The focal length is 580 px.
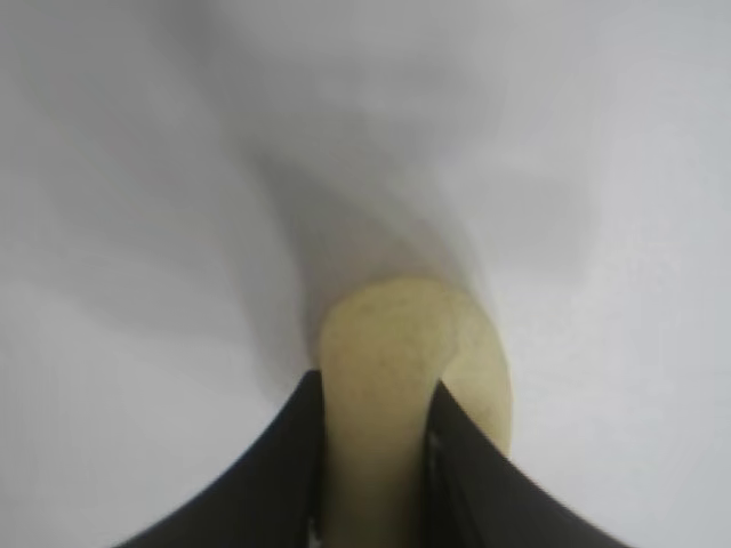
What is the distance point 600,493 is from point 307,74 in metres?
0.139

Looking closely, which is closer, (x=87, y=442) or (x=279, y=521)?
(x=279, y=521)

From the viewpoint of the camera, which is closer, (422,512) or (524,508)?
(524,508)

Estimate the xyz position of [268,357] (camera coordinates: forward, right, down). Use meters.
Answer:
(0.156, -0.027, 0.026)

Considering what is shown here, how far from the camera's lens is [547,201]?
142mm

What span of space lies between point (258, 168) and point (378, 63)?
0.037 m

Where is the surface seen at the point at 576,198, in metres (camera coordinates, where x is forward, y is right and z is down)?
(0.141, 0.050, -0.015)

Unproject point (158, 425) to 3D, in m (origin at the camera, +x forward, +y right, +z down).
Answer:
(0.166, -0.059, 0.046)

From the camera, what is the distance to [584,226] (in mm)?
142

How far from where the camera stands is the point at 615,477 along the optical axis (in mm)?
166

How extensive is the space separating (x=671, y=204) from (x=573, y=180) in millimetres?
23

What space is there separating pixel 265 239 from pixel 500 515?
92mm

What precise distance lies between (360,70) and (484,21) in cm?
2.9

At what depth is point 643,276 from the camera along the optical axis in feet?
0.472

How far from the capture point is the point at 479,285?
0.147m

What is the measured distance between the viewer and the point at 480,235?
14.4 cm

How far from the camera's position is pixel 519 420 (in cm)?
15.9

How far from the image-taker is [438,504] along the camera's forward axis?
0.085 meters

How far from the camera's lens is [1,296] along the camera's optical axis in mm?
156

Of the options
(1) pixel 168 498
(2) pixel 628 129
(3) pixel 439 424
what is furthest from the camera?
(1) pixel 168 498

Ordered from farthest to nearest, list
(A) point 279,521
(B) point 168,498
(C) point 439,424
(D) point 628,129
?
(B) point 168,498
(D) point 628,129
(C) point 439,424
(A) point 279,521
